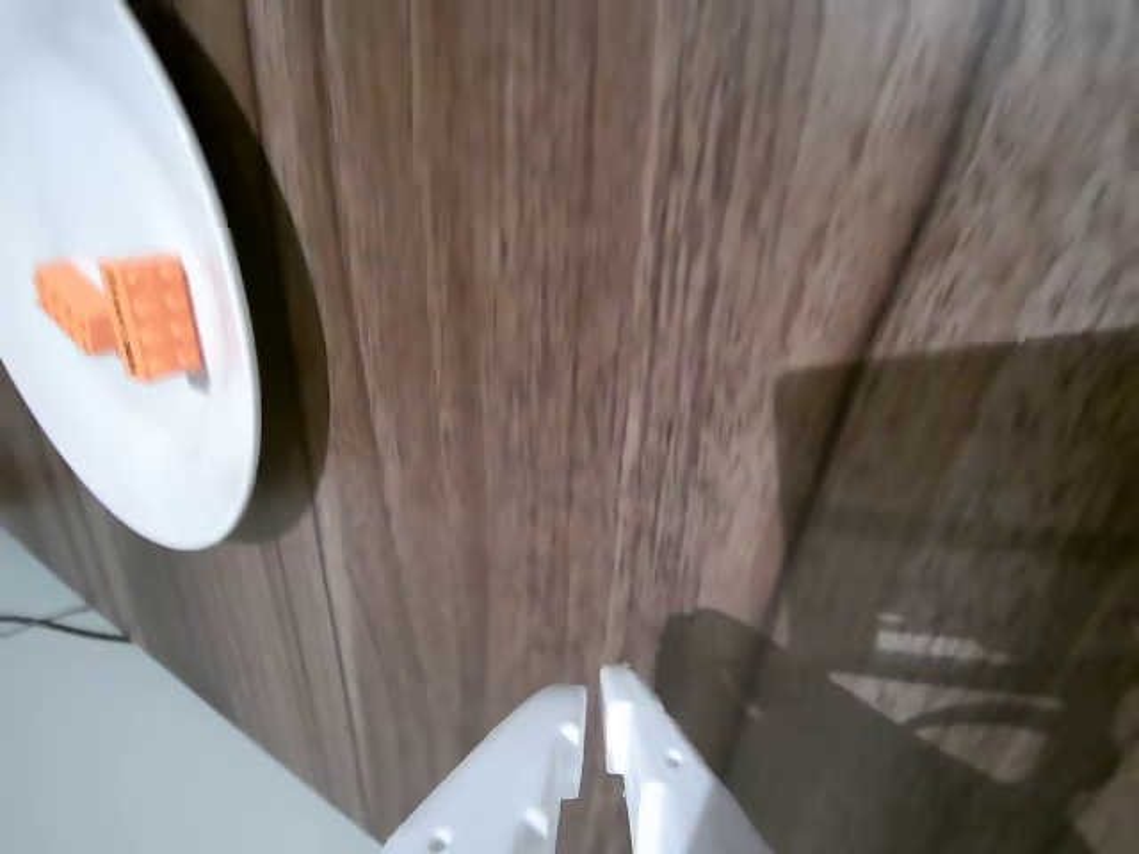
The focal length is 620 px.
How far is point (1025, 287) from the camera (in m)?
0.09
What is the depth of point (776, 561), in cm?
12.1
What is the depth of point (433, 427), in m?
0.16
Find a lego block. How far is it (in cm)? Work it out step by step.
Location: (155, 330)
Edge pixels: (140, 259), (165, 374)
Span in the image = sqrt((165 - 140)**2 + (374 - 259)**2) = 118 px
True span ~ 3.2 cm
Depth = focal length * true span / span in the image = 620 * 3.2 / 118 = 16.8 cm
